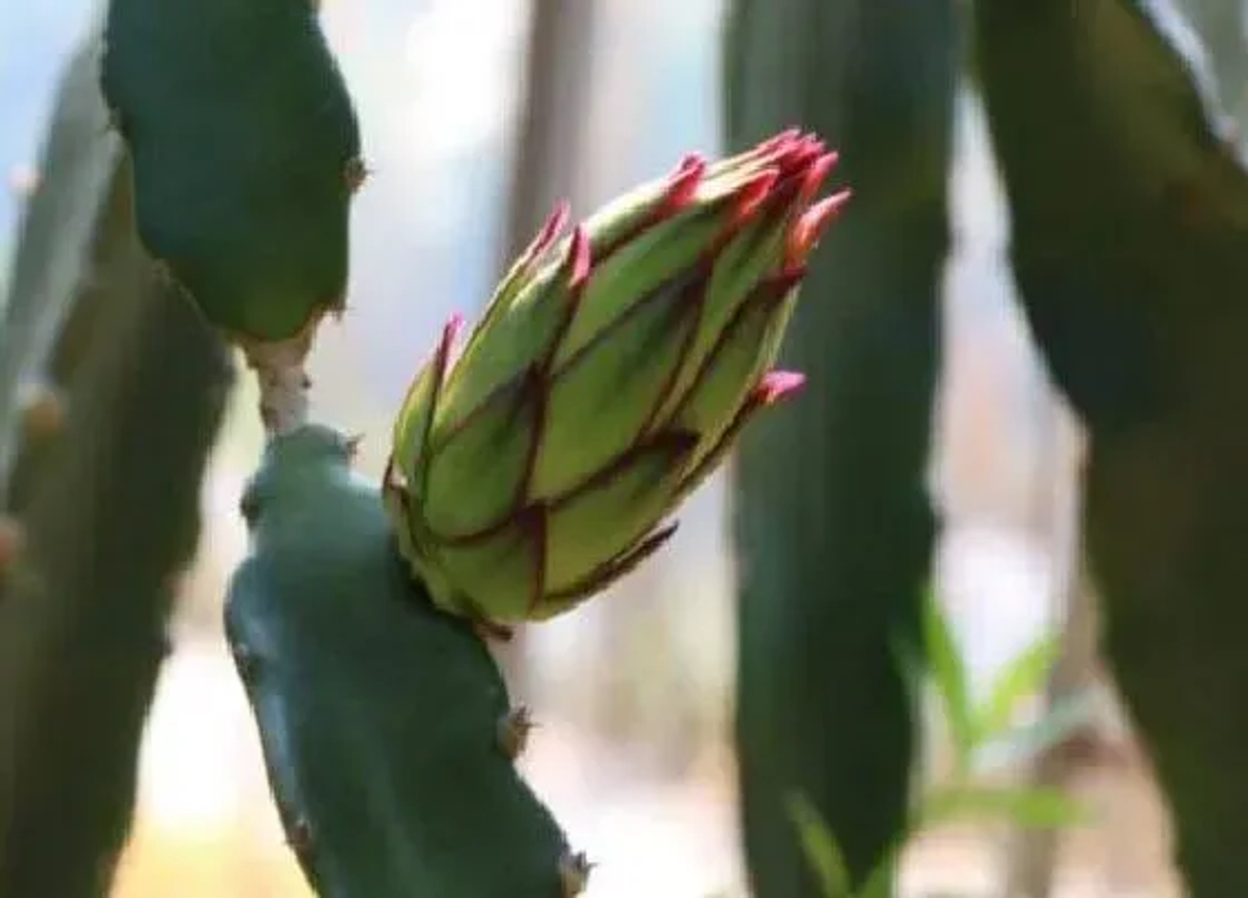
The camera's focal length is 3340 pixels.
1. In terms of distance from the camera, by what margin does the surface at [749, 466] exceed the surface at [529, 576]?
29.4 cm
2. Which one is more in the foreground, the surface at [562, 288] or the surface at [888, 306]?
The surface at [562, 288]
3. Tell me how far into the scene the blurred green leaf at [948, 678] sits, measured from the camera.
93.8 cm
4. So how far is the blurred green leaf at [948, 678] from the surface at [749, 466]?
8.4 cm
